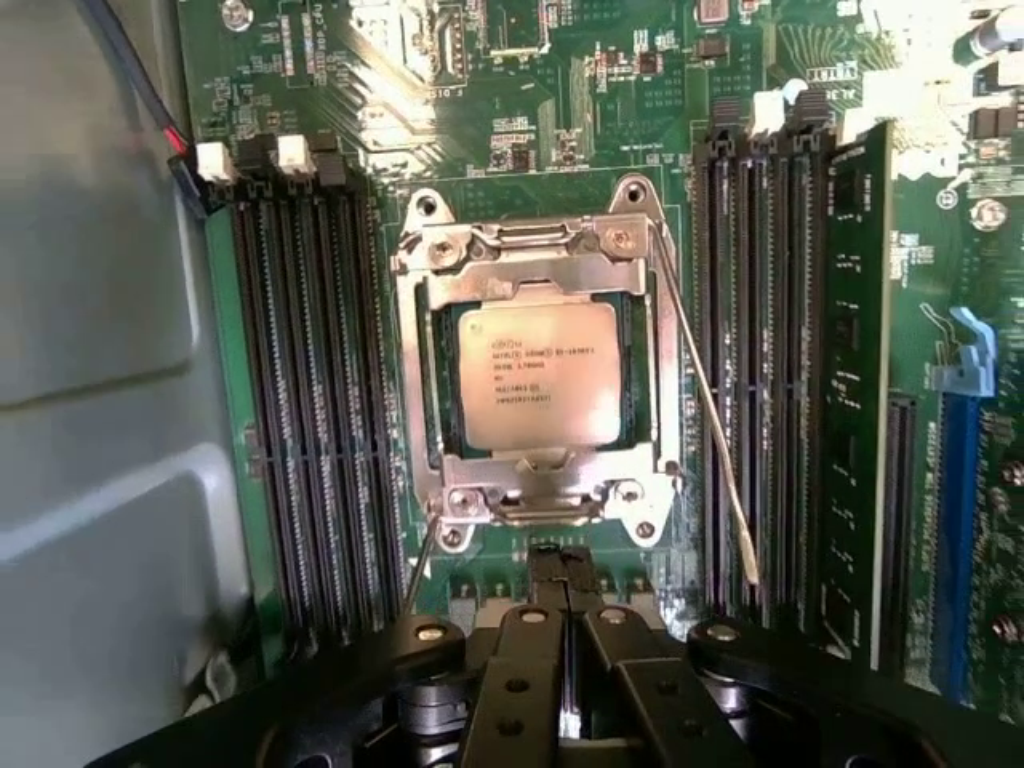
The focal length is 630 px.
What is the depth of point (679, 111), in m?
0.17
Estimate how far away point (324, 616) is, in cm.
18.8
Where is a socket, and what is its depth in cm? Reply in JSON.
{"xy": [421, 399], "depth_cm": 17.6}
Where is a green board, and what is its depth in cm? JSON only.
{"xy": [527, 98], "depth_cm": 16.6}
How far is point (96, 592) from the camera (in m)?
0.13
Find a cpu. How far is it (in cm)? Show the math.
Position in the image: (541, 375)
Edge pixels: (458, 378), (619, 369)
Span in pixels = sqrt((619 - 458)^2 + (378 - 369)^2) = 161 px
Real span ≈ 4.3 cm
Depth = focal length * real span / span in pixels = 630 * 4.3 / 161 = 16.8 cm
